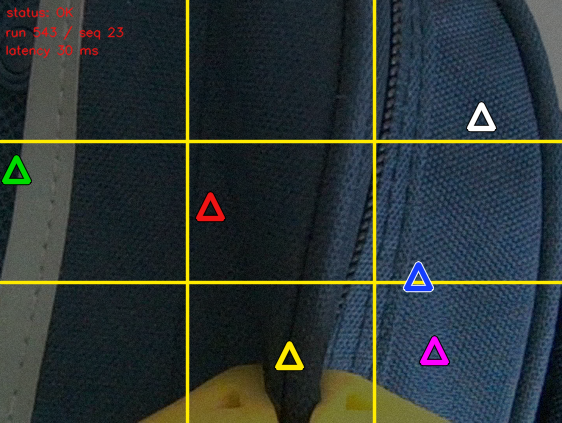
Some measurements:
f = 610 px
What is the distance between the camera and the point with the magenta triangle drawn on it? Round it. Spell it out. four inches
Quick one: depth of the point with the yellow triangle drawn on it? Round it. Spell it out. three inches
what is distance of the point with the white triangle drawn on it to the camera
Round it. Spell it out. four inches
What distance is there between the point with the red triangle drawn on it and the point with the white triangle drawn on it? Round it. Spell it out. two inches
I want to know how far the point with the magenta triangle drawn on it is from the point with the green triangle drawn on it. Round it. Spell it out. three inches
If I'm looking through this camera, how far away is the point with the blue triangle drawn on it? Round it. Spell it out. four inches
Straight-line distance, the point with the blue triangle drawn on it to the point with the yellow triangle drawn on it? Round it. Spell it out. one inch
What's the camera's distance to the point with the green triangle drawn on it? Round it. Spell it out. five inches
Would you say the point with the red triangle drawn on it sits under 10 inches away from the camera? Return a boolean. true
